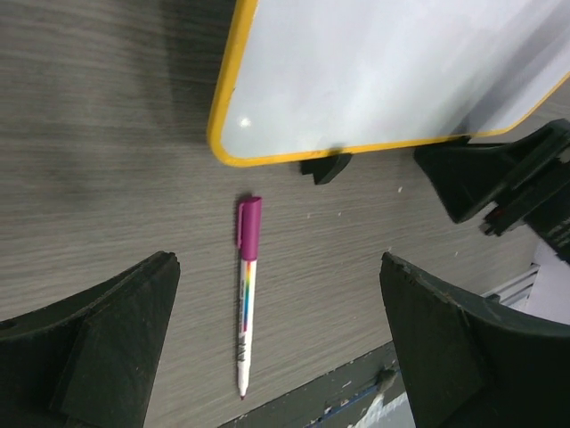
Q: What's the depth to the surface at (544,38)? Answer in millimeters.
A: The depth is 258 mm.
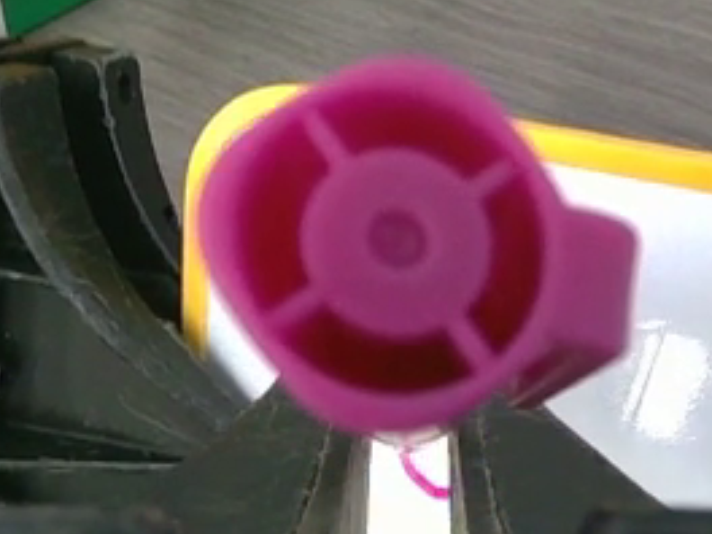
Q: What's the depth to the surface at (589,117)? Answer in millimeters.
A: The depth is 364 mm.
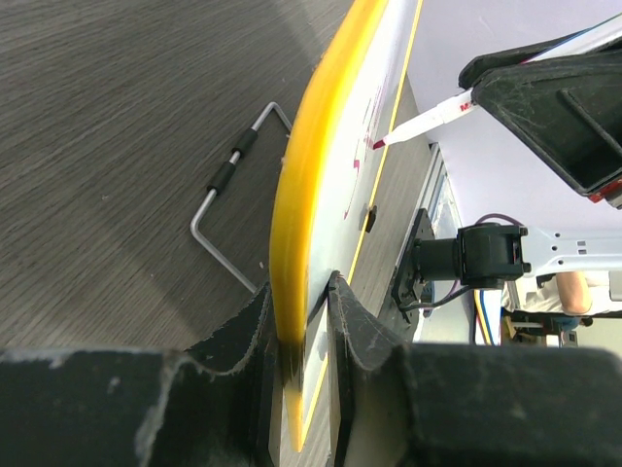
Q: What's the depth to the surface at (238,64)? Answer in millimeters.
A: The depth is 296 mm.
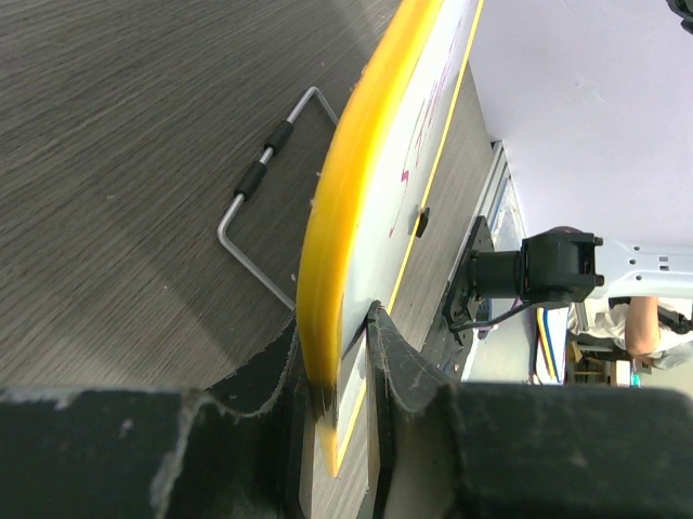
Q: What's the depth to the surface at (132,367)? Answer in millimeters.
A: The depth is 196 mm.
